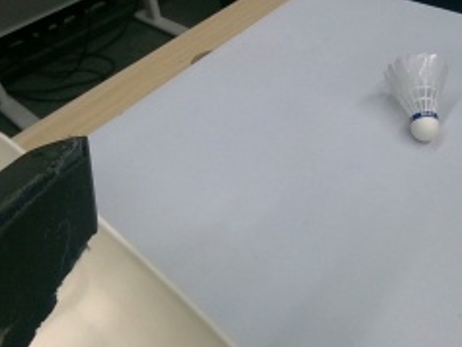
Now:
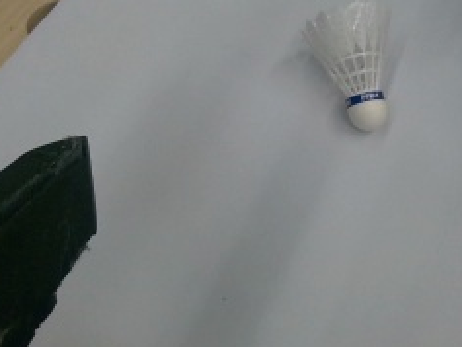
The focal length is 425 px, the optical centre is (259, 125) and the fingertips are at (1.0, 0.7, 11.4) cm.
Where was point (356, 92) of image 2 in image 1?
[418, 111]
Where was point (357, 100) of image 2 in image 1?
[418, 116]
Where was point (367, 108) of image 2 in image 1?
[425, 122]
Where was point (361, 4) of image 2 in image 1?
[427, 55]
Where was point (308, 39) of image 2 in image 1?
[387, 76]
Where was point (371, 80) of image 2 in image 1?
[429, 105]
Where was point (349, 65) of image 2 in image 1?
[414, 93]
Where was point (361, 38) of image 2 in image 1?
[425, 76]
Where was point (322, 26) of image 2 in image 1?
[398, 67]
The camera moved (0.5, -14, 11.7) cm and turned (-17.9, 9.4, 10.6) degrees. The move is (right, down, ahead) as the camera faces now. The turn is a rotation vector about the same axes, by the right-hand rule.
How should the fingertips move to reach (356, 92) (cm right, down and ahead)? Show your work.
Same point in image 1: (418, 111)
Lens distortion: small
Without the rotation = (418, 111) rotated by (17.9, -9.4, -10.6) degrees = (333, -48)
Shift in y = -48 − 92 = -140 px
Pixels from centre = -48 − 125 = -173 px
Depth = (focal length × move down − pixels from centre × move ahead) / shift = (425 × (-14) − (-173) × 11.7) / (-140) = (-5950 − (-2024.1)) / (-140) = -3925.9 / (-140) = 28.0 cm
Right of the camera = (x − centre x) × depth / focal length = (356 − 259) × 28.0 / 425 = 6.4 cm
Down from the camera = (y − centre y) × depth / focal length = (92 − 125) × 28.0 / 425 = -2.2 cm
Offset = (right, down, depth) − fingertips = (6.4, -2.2, 28.0) − (1.0, 0.7, 11.4) = (5.4, -2.9, 16.6) cm
Between the fingers? no
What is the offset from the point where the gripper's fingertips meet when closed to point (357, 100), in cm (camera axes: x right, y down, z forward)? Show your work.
Same point in image 1: (418, 116)
Lens distortion: small
Without the rotation = (418, 116) rotated by (17.9, -9.4, -10.6) degrees = (333, -42)
Shift in y = -42 − 100 = -142 px
Pixels from centre = -42 − 125 = -167 px
Depth = (focal length × move down − pixels from centre × move ahead) / shift = (425 × (-14) − (-167) × 11.7) / (-142) = (-5950 − (-1953.9)) / (-142) = -3996.1 / (-142) = 28.1 cm
Right of the camera = (x − centre x) × depth / focal length = (357 − 259) × 28.1 / 425 = 6.5 cm
Down from the camera = (y − centre y) × depth / focal length = (100 − 125) × 28.1 / 425 = -1.7 cm
Offset = (right, down, depth) − fingertips = (6.5, -1.7, 28.1) − (1.0, 0.7, 11.4) = (5.5, -2.4, 16.7) cm
Between the fingers? no
